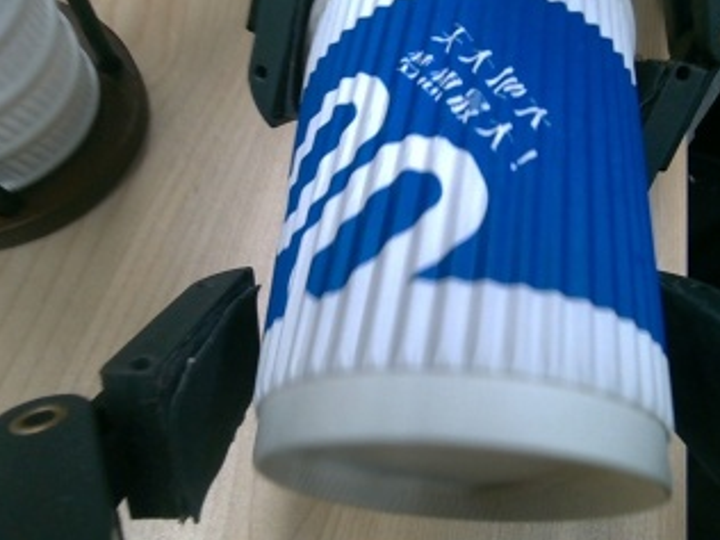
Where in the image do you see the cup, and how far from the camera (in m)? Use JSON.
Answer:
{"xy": [456, 224], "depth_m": 0.052}

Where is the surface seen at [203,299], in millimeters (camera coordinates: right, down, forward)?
(-25, 5, 82)

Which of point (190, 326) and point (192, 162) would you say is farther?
point (192, 162)

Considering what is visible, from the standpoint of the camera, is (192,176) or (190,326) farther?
(192,176)

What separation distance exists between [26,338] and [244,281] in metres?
0.111

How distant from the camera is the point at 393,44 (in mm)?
68

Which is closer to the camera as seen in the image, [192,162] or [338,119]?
[338,119]

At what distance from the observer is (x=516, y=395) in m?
0.049

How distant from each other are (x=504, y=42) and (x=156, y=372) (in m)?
0.060

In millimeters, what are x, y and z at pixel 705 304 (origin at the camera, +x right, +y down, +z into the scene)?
(52, 5, 71)

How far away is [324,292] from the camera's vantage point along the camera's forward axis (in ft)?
0.209

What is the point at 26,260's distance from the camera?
17.0 cm

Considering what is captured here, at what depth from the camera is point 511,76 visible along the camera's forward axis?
5.8 centimetres

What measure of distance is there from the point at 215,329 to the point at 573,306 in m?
0.051

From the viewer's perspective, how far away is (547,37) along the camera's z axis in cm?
6.1

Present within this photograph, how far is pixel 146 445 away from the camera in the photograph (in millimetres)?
64

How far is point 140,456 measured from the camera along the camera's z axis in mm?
65

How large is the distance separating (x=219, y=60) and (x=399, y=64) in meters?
0.170
